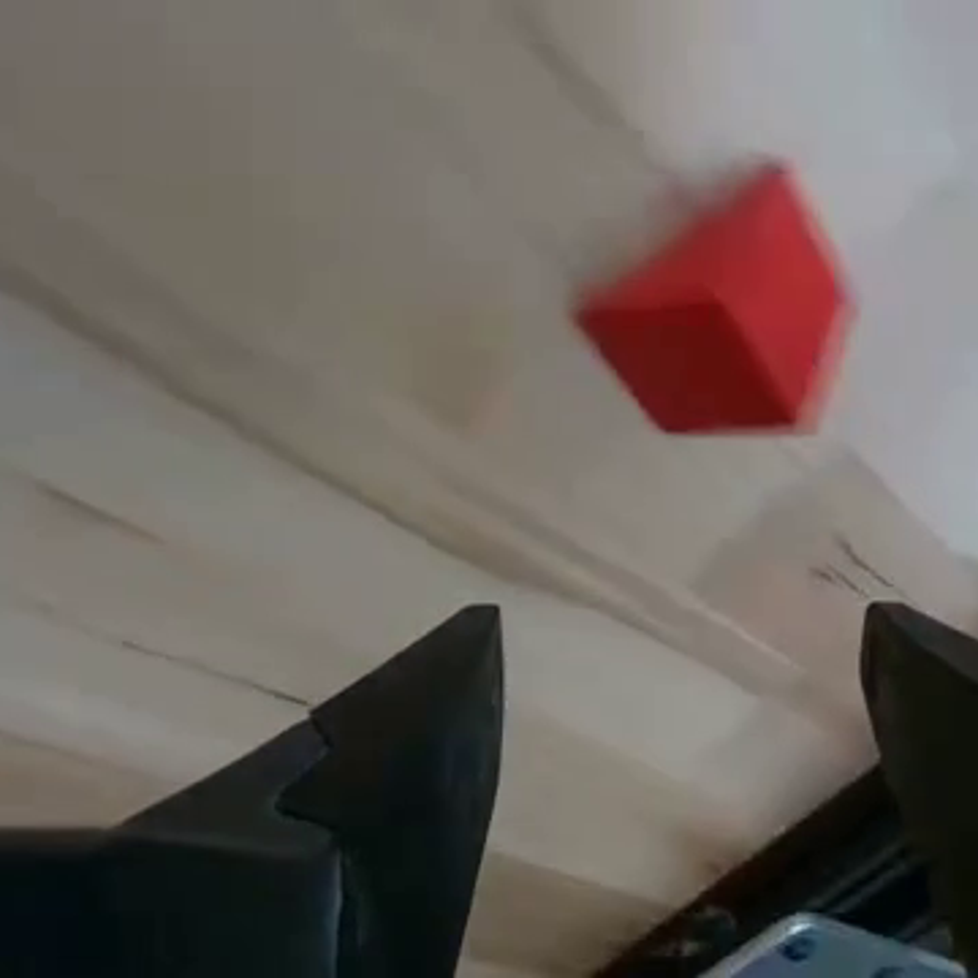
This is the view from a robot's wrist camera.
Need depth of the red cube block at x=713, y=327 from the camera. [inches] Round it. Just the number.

5

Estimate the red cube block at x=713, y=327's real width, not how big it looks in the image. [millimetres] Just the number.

39

